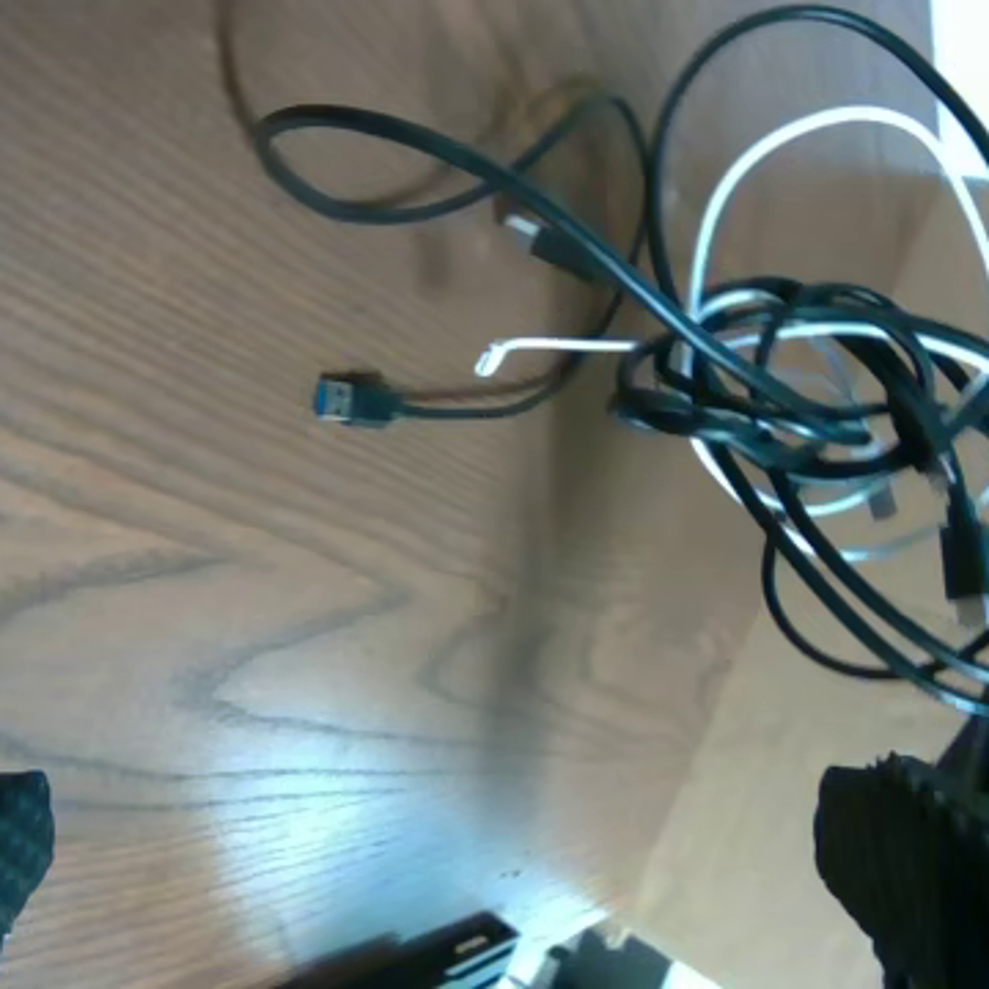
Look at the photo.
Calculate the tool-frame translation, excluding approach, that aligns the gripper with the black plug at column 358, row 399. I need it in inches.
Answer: Left 1.0 in, then down 1.2 in.
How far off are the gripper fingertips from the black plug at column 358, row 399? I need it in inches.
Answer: 8.6 in.
